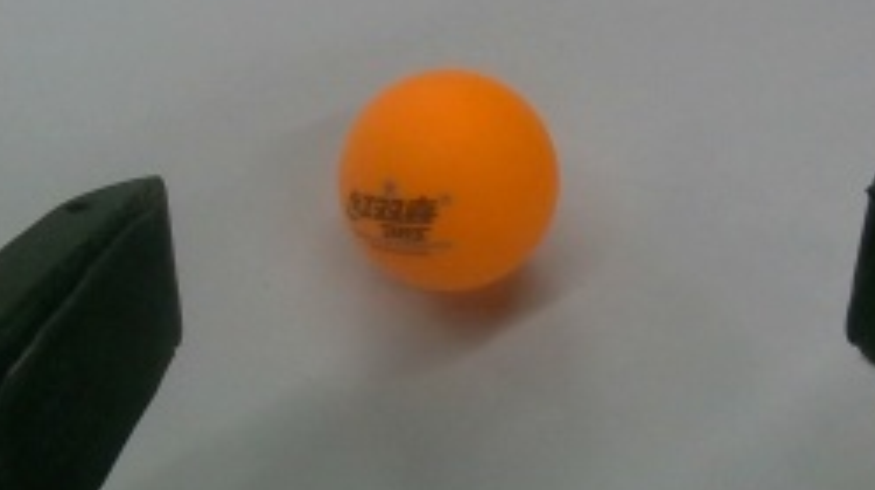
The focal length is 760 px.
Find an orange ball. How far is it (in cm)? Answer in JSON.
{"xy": [449, 176], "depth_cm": 12.3}
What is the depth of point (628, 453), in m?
0.135
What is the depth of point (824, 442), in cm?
13.8
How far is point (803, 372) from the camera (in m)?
0.146
